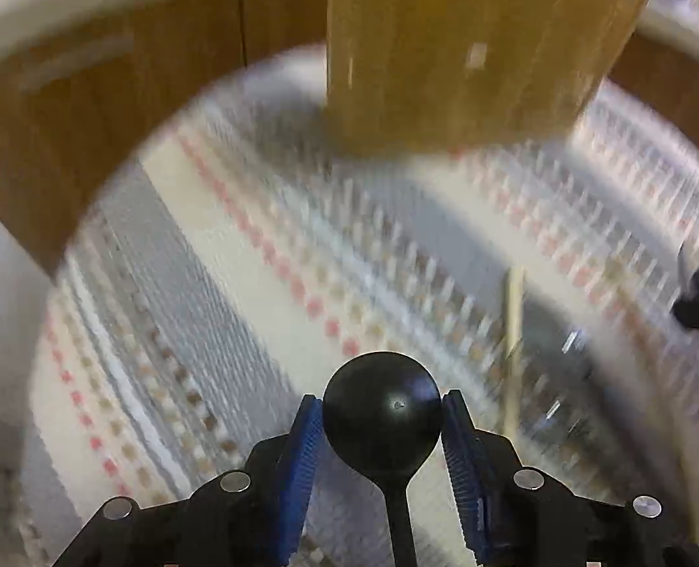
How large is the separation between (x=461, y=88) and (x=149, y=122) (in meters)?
0.36

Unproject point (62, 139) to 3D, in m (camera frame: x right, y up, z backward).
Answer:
(-0.335, 0.171, -0.355)

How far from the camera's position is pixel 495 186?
0.23m

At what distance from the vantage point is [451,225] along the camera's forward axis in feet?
0.69

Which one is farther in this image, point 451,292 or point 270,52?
point 270,52

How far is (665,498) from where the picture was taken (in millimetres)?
140

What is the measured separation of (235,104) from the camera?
9.99 inches

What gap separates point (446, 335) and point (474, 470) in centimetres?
10.5

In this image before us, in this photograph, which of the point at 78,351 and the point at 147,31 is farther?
the point at 147,31

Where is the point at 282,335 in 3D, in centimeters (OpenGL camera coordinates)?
(-3.0, -2.3, -17.8)

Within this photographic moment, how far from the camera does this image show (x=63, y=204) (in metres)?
0.43

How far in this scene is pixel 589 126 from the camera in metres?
0.27

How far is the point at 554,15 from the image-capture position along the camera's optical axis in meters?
0.15

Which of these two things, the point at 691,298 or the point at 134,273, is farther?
the point at 134,273

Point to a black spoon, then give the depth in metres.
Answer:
(408, 560), 0.089 metres

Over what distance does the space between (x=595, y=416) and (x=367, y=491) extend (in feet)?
0.38

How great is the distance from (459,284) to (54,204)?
20.70 inches

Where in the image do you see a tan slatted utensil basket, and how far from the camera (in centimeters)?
(470, 26), 15.3 centimeters

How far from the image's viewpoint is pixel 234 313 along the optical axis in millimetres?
182
